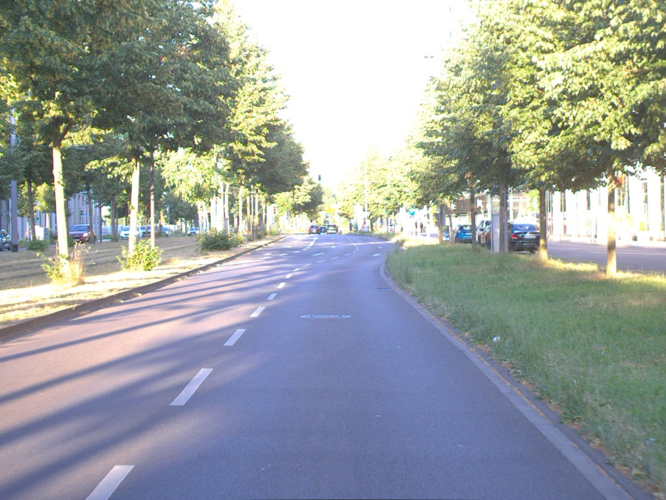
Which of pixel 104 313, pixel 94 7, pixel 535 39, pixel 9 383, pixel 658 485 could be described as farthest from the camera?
pixel 535 39

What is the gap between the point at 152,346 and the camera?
1901 cm

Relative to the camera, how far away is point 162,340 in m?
19.8

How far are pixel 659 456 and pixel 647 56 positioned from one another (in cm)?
1382

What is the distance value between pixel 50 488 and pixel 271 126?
60312 mm

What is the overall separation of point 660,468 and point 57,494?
3.61 metres

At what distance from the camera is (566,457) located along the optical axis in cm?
985

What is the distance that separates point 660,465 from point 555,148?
2486cm

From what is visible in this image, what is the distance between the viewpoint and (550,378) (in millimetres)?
13226

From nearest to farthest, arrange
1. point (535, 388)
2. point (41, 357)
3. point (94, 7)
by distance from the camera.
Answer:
point (535, 388), point (41, 357), point (94, 7)

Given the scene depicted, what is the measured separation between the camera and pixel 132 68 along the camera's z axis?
98.5ft

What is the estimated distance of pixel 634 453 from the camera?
9109 mm

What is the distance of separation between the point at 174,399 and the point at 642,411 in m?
4.36

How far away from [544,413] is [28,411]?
4.41 m

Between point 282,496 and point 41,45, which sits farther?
point 41,45

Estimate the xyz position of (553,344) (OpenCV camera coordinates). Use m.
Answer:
(2.45, 1.04, 15.85)

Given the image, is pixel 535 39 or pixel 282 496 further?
pixel 535 39

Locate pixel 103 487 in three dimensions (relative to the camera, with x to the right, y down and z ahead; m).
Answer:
(-1.39, 1.43, 8.65)

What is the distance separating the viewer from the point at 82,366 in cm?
1599

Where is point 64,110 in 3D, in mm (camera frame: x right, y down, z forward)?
(-5468, -2825, 29089)

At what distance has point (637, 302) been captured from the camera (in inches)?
953

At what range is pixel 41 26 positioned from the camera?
69.2 ft

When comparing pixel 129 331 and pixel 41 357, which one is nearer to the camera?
pixel 41 357
